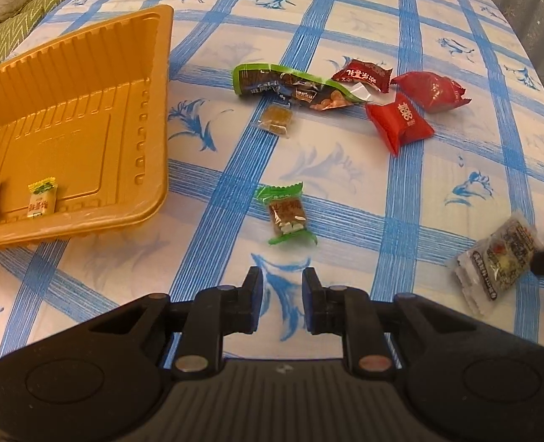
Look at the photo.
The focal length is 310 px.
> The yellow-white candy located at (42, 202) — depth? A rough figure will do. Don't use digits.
twenty centimetres
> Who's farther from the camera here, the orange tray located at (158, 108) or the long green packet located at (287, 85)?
the long green packet
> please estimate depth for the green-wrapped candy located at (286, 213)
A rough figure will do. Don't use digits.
twenty centimetres
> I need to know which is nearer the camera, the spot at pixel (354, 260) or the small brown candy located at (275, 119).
the spot at pixel (354, 260)
